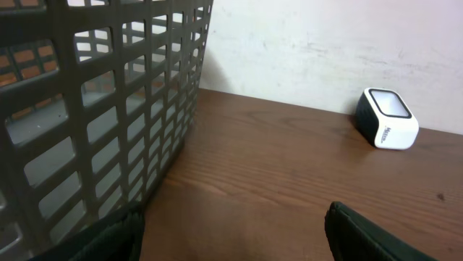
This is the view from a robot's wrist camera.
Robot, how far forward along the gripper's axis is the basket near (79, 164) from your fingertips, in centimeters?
3.3 centimeters.
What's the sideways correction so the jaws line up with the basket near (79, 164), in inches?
Left 3.2 inches.
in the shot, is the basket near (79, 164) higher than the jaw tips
Yes.
